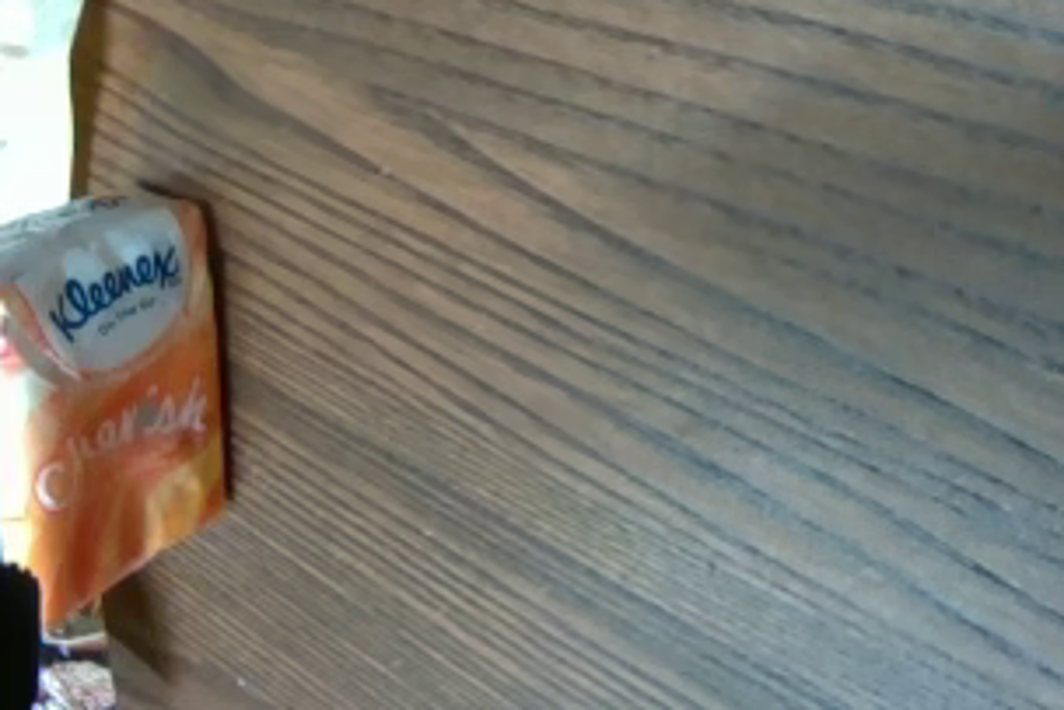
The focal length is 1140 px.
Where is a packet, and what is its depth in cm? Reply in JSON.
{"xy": [64, 306], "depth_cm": 20.5}
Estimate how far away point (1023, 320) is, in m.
0.16
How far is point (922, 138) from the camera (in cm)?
15.9
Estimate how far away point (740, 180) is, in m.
0.17
